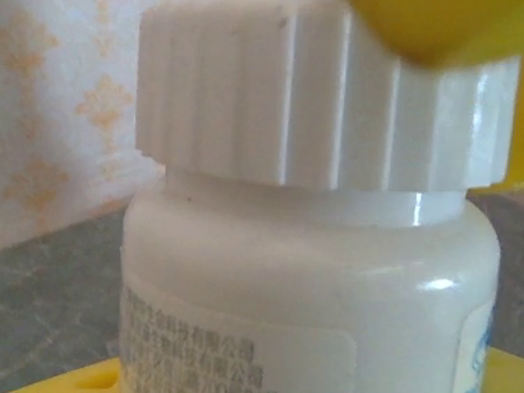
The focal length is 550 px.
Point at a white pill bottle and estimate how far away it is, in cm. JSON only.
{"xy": [304, 307], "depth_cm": 5.0}
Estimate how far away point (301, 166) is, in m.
0.05
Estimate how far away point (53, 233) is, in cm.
47.8
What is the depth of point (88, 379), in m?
0.08
